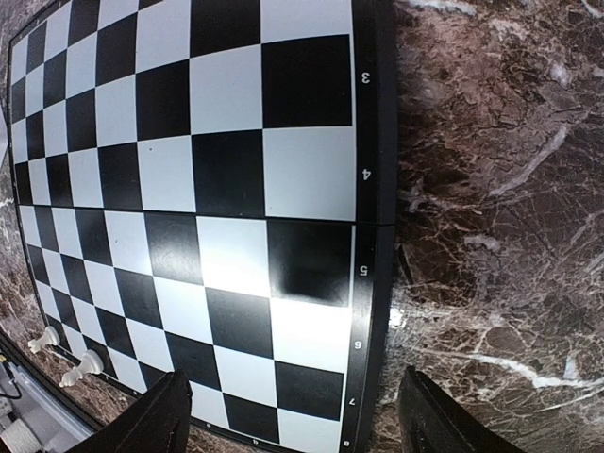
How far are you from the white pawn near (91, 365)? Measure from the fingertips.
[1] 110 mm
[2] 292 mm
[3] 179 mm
3
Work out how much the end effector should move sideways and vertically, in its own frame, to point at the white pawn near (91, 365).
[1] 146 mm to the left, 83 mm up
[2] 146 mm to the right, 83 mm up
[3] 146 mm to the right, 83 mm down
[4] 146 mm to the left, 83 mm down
4
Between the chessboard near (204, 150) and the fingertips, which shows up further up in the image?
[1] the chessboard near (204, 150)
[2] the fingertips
1
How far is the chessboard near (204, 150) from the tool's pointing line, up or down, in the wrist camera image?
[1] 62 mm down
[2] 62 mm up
2
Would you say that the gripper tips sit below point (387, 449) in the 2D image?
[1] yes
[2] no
2
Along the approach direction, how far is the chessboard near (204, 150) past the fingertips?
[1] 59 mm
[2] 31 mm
1
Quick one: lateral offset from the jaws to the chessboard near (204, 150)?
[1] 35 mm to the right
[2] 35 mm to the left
2
